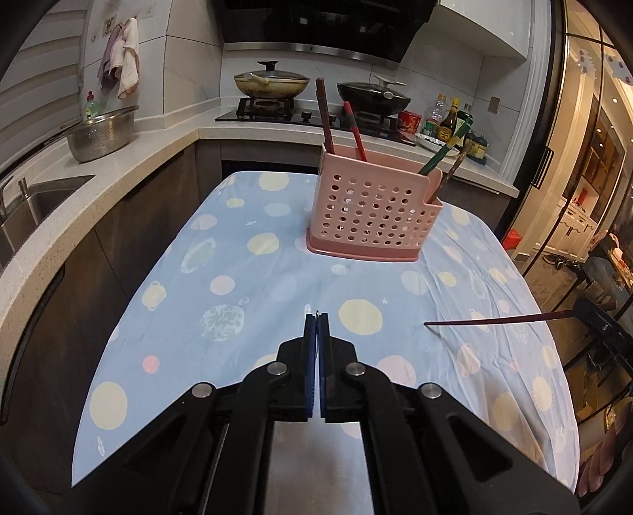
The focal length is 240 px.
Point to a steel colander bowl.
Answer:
(101,137)

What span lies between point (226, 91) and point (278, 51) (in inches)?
14.15

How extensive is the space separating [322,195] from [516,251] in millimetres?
2517

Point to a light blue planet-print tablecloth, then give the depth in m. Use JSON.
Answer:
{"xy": [237, 277], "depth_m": 0.297}

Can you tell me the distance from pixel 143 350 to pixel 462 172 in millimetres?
1028

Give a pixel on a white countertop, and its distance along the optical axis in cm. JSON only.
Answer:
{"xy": [131, 174], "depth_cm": 38.5}

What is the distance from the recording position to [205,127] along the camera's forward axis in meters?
0.663

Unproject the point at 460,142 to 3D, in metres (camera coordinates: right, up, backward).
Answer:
(0.709, 0.566, -0.953)

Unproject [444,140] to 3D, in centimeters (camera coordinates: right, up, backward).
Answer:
(66.4, 60.5, -102.9)

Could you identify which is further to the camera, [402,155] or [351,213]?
[402,155]

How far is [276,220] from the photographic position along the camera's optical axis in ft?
1.318

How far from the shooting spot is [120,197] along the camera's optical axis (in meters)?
0.365

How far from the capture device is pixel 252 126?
0.701 metres

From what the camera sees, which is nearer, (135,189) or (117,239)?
(117,239)

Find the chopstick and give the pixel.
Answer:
(495, 321)

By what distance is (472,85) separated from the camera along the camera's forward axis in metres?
0.962

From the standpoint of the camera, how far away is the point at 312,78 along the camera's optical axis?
1.025 metres

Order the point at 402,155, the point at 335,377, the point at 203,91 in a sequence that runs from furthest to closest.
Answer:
the point at 203,91 > the point at 402,155 > the point at 335,377

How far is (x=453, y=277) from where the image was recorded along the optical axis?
0.365 meters

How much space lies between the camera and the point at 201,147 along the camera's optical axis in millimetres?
712

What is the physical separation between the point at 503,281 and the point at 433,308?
0.749ft
